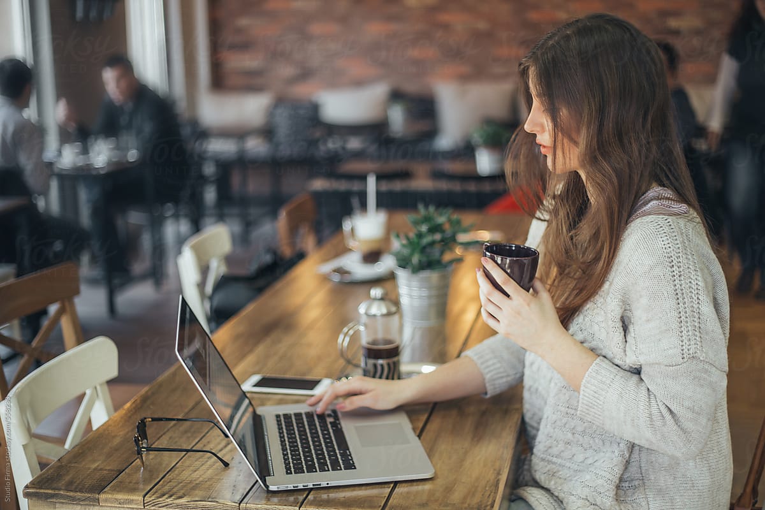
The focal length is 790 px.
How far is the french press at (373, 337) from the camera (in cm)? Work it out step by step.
Opposite edges: (374, 286), (374, 378)
Real span parallel to the image plane ~ 17.9 cm
Span in pixels = 378 - 286 = 92 px
Distance = focal length * real span / span in pixels = 790 * 17.9 / 92 = 153.7 cm
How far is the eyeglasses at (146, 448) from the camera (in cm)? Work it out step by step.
Opposite edges: (133, 435), (229, 437)
Real span parallel to the image plane ~ 14.5 cm
Span in pixels = sqrt((229 - 133)**2 + (437 - 435)**2) = 96 px
Distance = focal length * real span / span in pixels = 790 * 14.5 / 96 = 119.3 cm
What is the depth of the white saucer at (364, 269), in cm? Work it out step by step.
Opposite edges: (343, 275), (395, 266)
Real span parallel to the image plane ~ 15.5 cm
Span in pixels = sqrt((395 - 343)**2 + (275 - 266)**2) = 53 px
Distance = focal length * real span / span in pixels = 790 * 15.5 / 53 = 231.0 cm
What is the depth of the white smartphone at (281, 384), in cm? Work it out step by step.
Opposite edges: (243, 382), (326, 387)
Real span parallel to the image plane ~ 15.6 cm
Span in pixels = sqrt((326 - 243)**2 + (387 - 382)**2) = 83 px
Distance = focal length * real span / span in pixels = 790 * 15.6 / 83 = 148.5 cm
